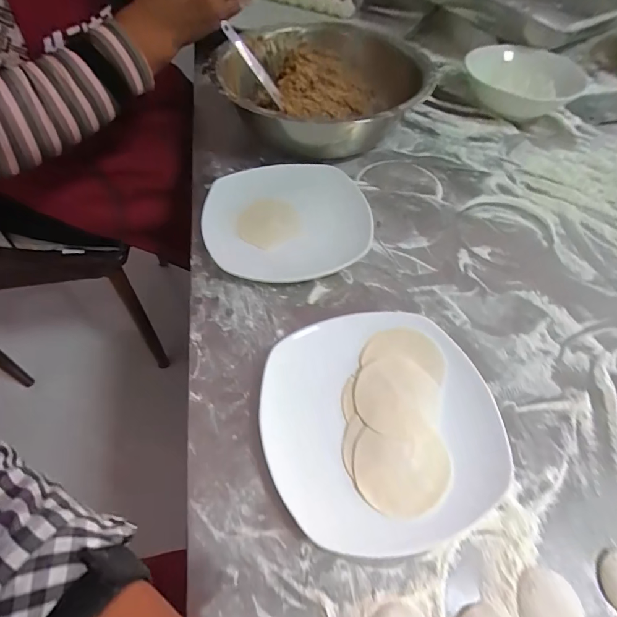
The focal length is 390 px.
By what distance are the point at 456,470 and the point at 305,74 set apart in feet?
1.762

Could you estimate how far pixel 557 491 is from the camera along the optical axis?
29.2 centimetres

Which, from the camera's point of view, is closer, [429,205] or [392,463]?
[392,463]

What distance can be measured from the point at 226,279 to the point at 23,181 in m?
0.356

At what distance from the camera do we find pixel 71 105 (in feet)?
1.331

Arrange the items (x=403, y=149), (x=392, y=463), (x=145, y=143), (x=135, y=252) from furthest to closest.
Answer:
(x=135, y=252) → (x=145, y=143) → (x=403, y=149) → (x=392, y=463)

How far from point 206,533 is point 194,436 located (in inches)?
2.76

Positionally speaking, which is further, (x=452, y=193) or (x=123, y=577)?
(x=452, y=193)

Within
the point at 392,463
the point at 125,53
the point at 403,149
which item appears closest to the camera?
the point at 392,463

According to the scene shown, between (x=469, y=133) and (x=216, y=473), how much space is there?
0.567 m

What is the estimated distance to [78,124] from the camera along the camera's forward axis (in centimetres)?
41.7

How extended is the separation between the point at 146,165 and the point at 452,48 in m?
0.664

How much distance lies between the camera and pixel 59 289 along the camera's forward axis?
41.28 inches

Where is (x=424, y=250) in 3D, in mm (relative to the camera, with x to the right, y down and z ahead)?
(128, -64, 429)

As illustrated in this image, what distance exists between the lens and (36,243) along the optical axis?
2.078 feet

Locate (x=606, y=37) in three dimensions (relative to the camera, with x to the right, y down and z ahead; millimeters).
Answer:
(602, -548, 785)

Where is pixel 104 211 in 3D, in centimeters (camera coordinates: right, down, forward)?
(-29.9, -14.3, 57.1)

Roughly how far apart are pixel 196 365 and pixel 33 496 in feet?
0.478

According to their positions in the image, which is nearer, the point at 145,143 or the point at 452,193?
the point at 452,193

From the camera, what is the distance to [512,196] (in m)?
0.487

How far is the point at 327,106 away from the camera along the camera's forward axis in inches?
21.62

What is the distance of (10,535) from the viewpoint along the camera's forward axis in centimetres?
20.4

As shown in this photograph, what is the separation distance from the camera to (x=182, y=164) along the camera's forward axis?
0.642m
